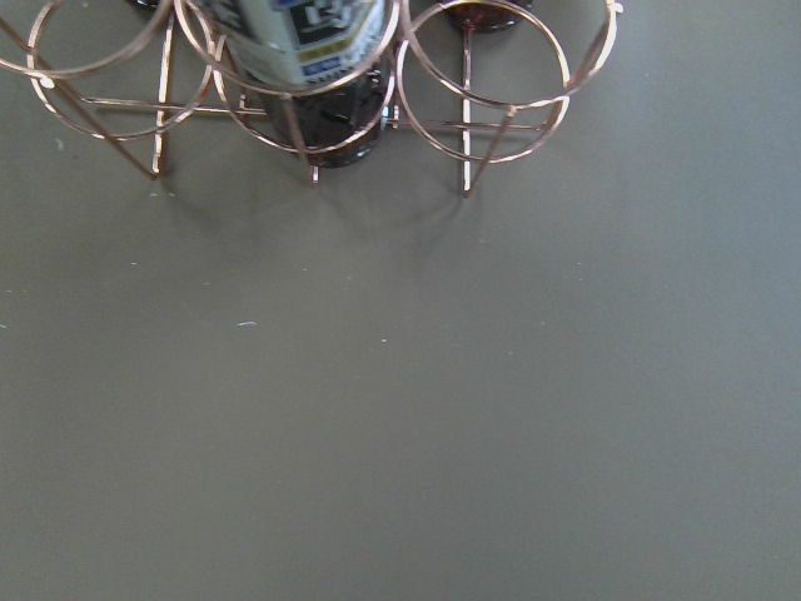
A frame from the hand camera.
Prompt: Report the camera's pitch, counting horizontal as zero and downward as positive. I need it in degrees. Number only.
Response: 82

